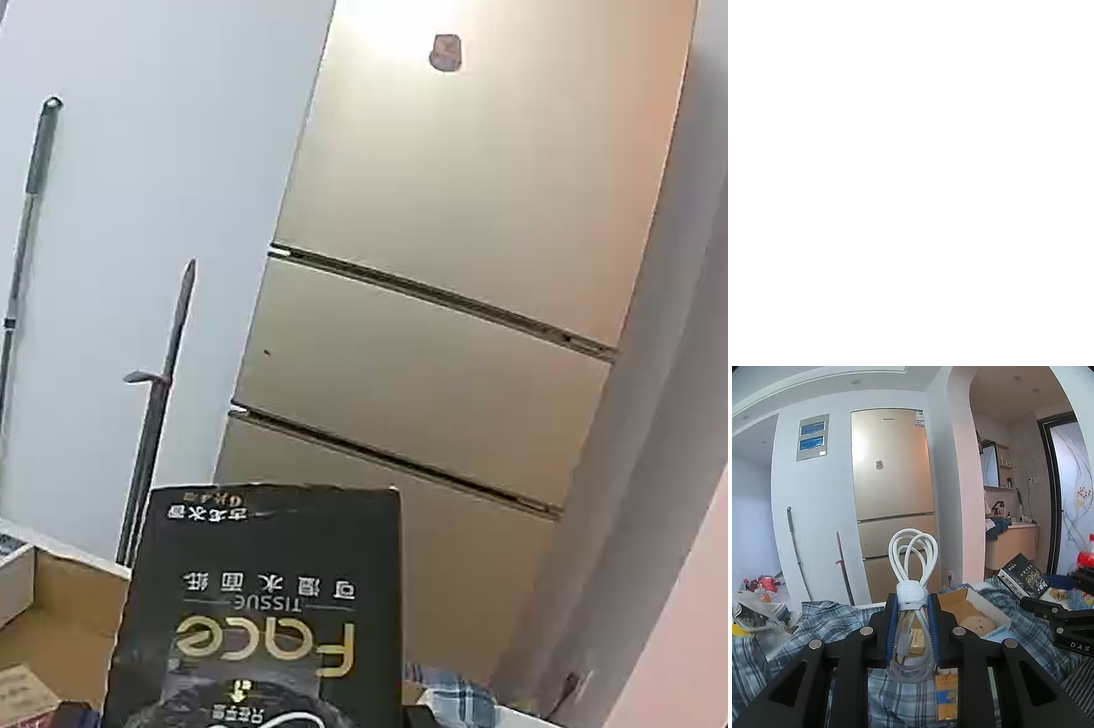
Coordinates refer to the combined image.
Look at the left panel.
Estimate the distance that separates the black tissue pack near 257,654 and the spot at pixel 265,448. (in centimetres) 102.2cm
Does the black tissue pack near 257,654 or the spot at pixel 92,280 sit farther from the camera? the spot at pixel 92,280
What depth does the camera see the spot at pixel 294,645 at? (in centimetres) 11.0cm
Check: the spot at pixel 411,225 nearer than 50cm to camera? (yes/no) no
